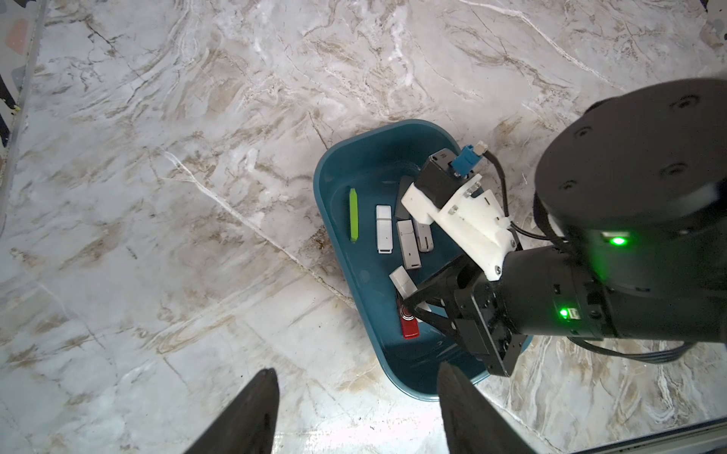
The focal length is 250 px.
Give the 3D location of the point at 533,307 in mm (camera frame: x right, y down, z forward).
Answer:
(109, 44, 161)

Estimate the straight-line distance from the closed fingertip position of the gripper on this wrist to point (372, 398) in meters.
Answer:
0.201

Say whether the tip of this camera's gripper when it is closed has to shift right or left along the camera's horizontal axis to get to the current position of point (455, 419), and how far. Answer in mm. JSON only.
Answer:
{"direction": "right", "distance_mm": 29}

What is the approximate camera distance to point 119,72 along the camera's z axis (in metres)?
0.316

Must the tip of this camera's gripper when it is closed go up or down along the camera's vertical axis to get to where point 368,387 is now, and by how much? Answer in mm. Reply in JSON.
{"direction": "down", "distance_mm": 101}

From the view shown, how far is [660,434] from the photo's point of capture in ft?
0.955

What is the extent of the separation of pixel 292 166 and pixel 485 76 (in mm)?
319

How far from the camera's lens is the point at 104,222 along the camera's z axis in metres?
0.273

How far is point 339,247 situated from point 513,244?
143 mm

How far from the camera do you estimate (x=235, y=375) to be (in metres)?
0.253

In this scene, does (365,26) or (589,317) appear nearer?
(589,317)

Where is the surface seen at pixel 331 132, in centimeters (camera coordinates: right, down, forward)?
(-3.7, -12.3, 33.2)

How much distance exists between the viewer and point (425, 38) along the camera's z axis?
39.1cm

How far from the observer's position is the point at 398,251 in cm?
30.2

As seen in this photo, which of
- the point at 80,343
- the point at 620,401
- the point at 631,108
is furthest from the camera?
the point at 620,401

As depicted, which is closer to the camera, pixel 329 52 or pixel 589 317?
pixel 589 317

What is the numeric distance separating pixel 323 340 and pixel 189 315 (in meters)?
0.140

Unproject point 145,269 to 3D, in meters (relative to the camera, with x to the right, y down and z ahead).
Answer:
(-0.225, 0.036, 0.267)

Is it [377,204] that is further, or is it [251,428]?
[377,204]

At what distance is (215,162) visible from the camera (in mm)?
303

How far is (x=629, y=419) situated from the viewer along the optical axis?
0.291m

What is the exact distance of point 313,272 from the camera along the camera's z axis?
287mm

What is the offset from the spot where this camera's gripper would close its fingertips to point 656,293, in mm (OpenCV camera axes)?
(113, -29, 2)

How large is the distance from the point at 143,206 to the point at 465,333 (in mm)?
343

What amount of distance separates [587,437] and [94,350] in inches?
20.45

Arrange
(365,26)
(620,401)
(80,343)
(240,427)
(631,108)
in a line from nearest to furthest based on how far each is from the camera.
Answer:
(240,427), (631,108), (80,343), (620,401), (365,26)

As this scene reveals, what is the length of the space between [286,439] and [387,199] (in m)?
0.258
